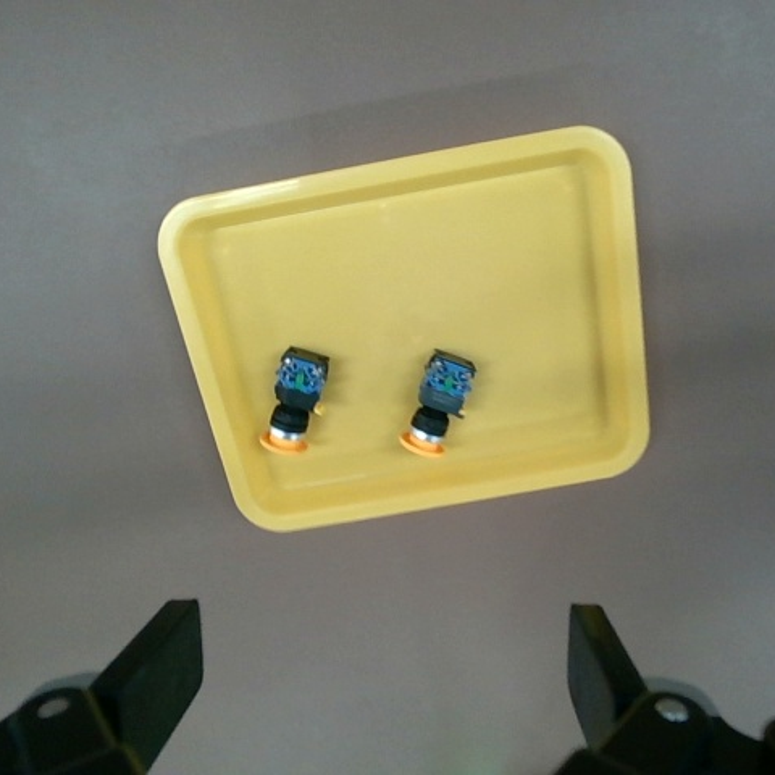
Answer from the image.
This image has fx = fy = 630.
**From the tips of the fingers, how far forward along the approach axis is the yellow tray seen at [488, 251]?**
0.32 m.

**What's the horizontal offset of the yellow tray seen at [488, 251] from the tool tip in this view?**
Right: 0.05 m.

